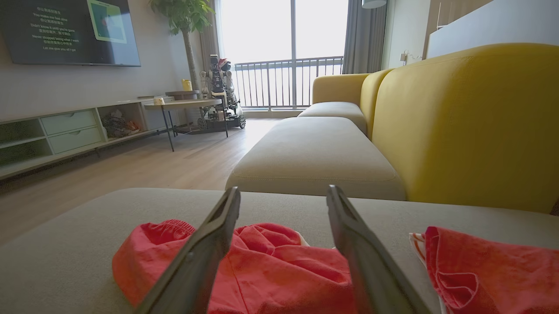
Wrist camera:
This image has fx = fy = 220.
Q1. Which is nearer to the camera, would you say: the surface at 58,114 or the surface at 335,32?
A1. the surface at 58,114

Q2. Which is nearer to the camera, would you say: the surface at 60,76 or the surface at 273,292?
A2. the surface at 273,292

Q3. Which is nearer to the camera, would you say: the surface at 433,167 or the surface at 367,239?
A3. the surface at 367,239

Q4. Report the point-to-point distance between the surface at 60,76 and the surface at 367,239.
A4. 2.53 m

